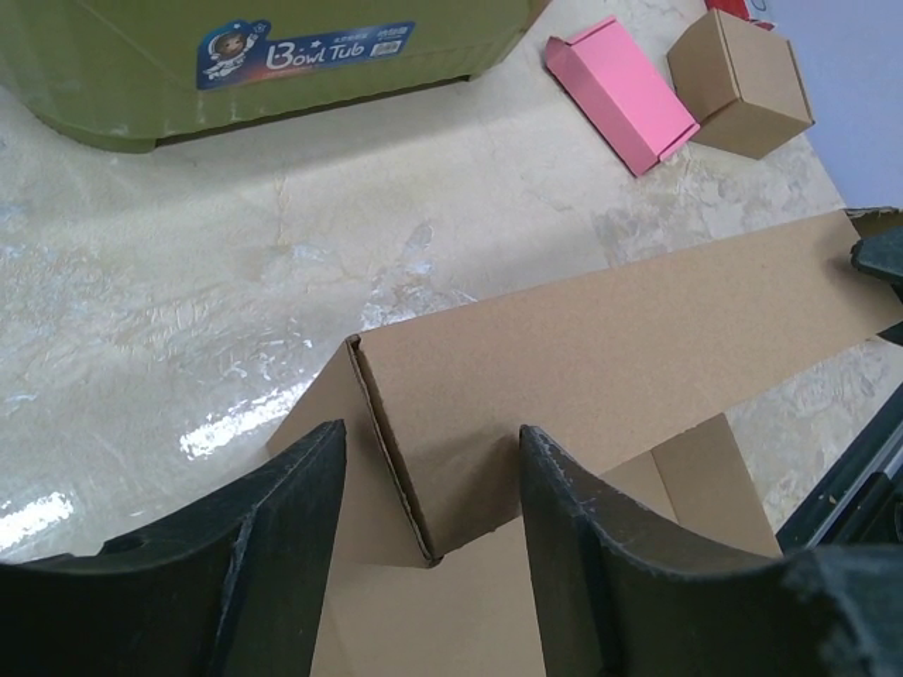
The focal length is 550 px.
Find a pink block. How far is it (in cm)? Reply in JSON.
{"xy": [600, 64], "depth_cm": 46.4}
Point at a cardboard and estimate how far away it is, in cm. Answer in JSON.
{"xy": [615, 358], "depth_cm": 17.3}
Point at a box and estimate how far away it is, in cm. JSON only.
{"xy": [738, 81], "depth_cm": 48.9}
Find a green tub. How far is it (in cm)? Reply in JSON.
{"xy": [123, 76], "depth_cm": 23.5}
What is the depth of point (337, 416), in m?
0.166
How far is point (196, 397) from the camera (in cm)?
28.5
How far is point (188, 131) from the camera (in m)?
0.294
